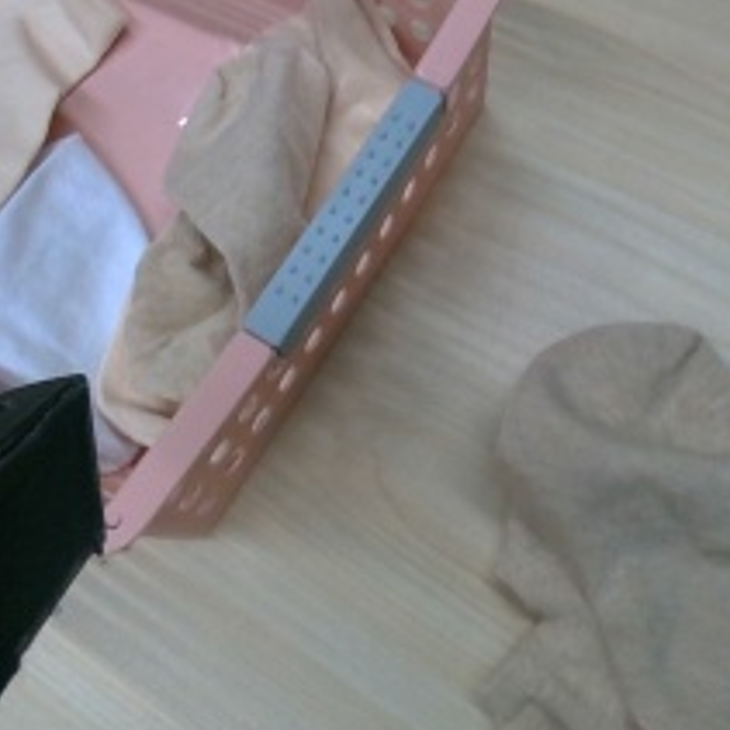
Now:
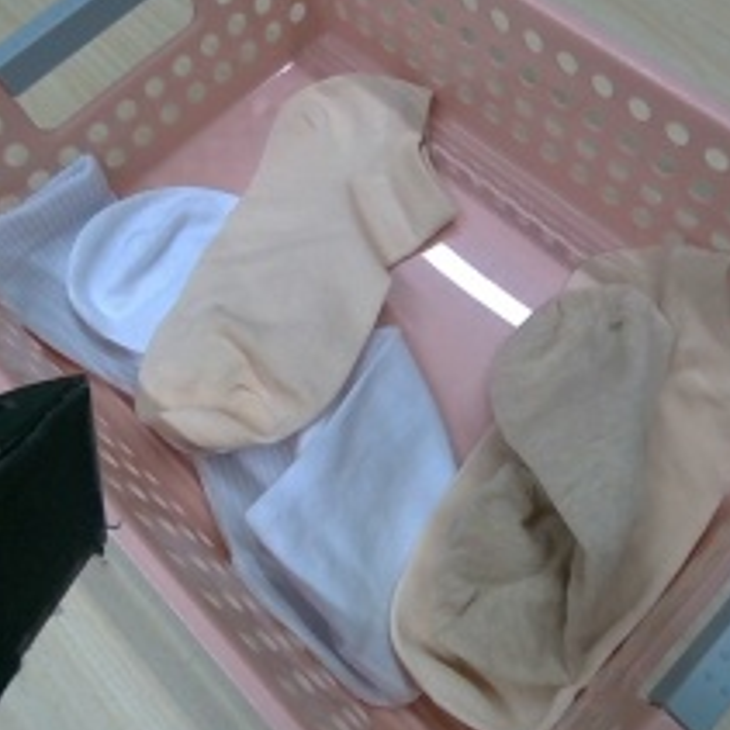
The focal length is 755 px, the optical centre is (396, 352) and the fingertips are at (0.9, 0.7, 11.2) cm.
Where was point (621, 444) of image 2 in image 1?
[256, 160]
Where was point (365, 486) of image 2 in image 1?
[52, 274]
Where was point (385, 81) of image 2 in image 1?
out of view
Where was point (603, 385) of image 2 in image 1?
[245, 117]
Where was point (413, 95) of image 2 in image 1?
out of view
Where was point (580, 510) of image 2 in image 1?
[218, 222]
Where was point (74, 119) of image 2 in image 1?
out of view
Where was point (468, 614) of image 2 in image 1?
[158, 358]
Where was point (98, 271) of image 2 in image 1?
out of view
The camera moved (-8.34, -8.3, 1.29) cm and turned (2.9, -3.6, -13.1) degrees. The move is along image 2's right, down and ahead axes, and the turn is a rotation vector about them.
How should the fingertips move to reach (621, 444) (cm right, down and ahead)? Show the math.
Match in image 1: (256, 160)
Lens distortion: small
With the camera's turn undone = (256, 160) rotated by (-2.9, 3.6, 13.1) degrees = (347, 180)
Parallax in x = 347 − 621 = -274 px
Pixels from centre = 347 − 396 = -49 px
Depth = (focal length × move right − pixels from centre × move ahead) / parallax = (755 × (-8.34) − (-49) × 1.29) / (-274) = (-6296.7 − (-63.21)) / (-274) = -6233.49 / (-274) = 22.7 cm
Right of the camera = (x − centre x) × depth / focal length = (621 − 396) × 22.7 / 755 = 6.8 cm
Down from the camera = (y − centre y) × depth / focal length = (444 − 352) × 22.7 / 755 = 2.8 cm
From the fingertips = (right, down, depth) − fingertips = (6.8, 2.8, 22.7) − (0.9, 0.7, 11.2) = (5.9, 2.1, 11.5) cm
Would closing now pinch that exact spot? no
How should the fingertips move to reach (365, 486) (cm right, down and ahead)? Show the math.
Match in image 1: (52, 274)
Lens distortion: small
With the camera's turn undone = (52, 274) rotated by (-2.9, 3.6, 13.1) degrees = (131, 245)
Parallax in y = 245 − 486 = -241 px
Pixels from centre = 245 − 352 = -107 px
Depth = (focal length × move down − pixels from centre × move ahead) / parallax = (755 × (-8.3) − (-107) × 1.29) / (-241) = (-6266.5 − (-138.03)) / (-241) = -6128.47 / (-241) = 25.4 cm
Right of the camera = (x − centre x) × depth / focal length = (365 − 396) × 25.4 / 755 = -1.0 cm
Down from the camera = (y − centre y) × depth / focal length = (486 − 352) × 25.4 / 755 = 4.5 cm
From the fingertips = (right, down, depth) − fingertips = (-1.0, 4.5, 25.4) − (0.9, 0.7, 11.2) = (-1.9, 3.8, 14.2) cm
Would closing now pinch that exact spot? no
